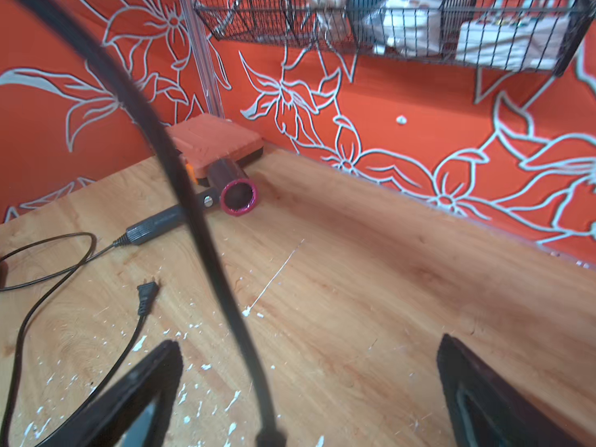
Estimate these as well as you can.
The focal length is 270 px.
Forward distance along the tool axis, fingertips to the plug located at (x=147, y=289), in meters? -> 0.241 meters
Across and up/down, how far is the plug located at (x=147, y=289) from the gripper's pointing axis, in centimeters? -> Left: 24.5 centimeters; down: 20.6 centimeters
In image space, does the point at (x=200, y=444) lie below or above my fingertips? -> Below
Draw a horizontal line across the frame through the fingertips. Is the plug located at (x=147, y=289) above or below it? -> Above
